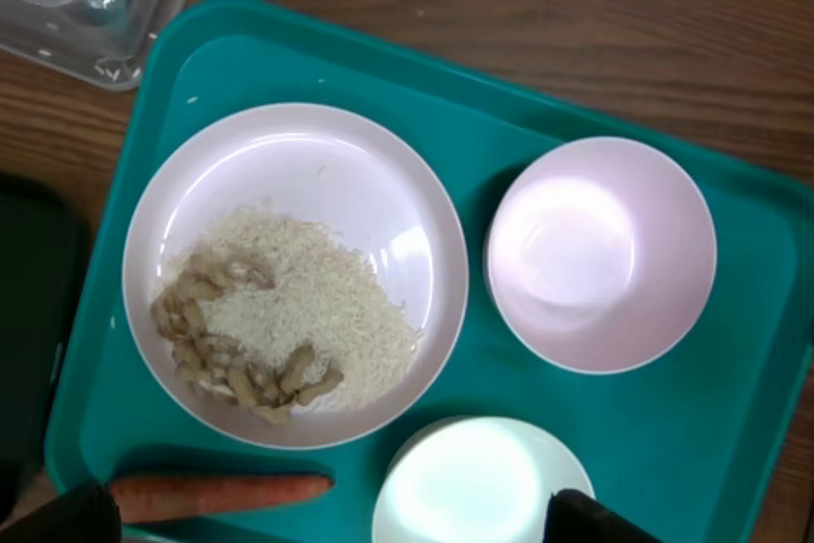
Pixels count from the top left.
1. Would shifting the gripper to the left, as the camera sees it, shrink its sideways misalignment with the carrot?
yes
2. Annotating this image, I draw a line starting at the carrot and ending at the gripper. Does it head left or right?
right
3. Which side of centre, left or right, is the only one the white bowl at (602, 232) is absent from?
left
